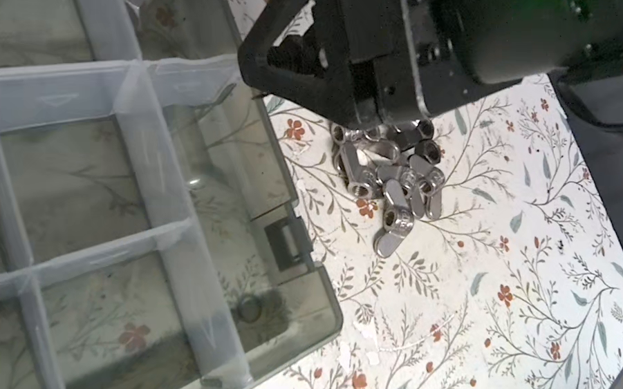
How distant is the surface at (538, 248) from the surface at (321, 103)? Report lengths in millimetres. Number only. 369
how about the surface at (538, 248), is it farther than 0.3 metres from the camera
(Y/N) Y
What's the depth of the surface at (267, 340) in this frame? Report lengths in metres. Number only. 0.276
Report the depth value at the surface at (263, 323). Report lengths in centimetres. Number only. 27.8
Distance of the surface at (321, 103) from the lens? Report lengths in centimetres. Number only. 17.8
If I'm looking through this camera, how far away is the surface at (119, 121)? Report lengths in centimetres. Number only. 26.3
